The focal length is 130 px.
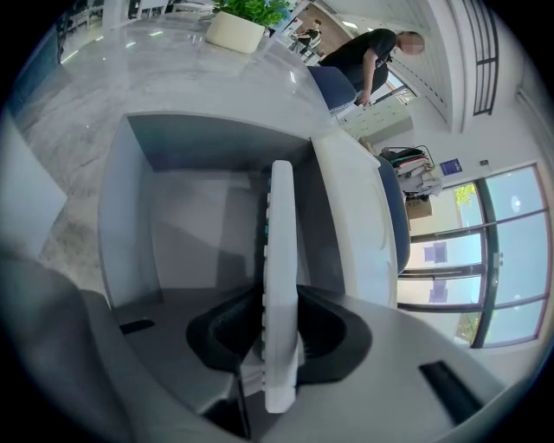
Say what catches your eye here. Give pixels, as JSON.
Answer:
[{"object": "pale beige container", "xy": [122, 215]}, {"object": "slim white remote control", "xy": [279, 251]}]

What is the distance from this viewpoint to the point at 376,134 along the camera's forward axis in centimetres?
238.9

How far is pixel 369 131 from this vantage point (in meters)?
2.453

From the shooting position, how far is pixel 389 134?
2.282 m
